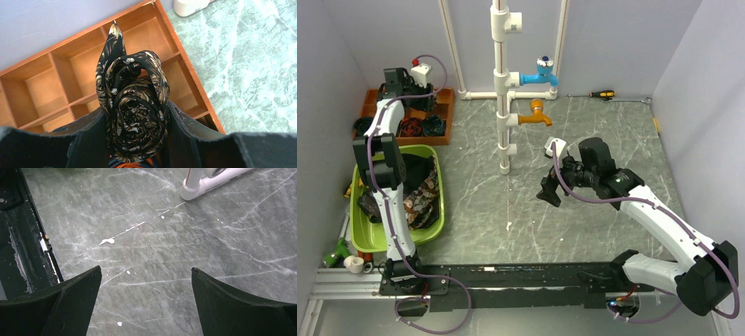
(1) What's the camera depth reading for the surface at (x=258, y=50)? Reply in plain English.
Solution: The surface at (x=258, y=50) appears at a camera distance of 237 mm.
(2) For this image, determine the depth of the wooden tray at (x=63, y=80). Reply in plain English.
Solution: The distance from the camera to the wooden tray at (x=63, y=80) is 217 mm.
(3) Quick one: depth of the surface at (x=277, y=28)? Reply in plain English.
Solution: The camera sees the surface at (x=277, y=28) at a depth of 237 mm.
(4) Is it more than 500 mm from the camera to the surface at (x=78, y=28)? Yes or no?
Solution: No.
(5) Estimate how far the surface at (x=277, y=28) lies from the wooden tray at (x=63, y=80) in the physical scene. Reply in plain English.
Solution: The wooden tray at (x=63, y=80) and the surface at (x=277, y=28) are 338 mm apart.
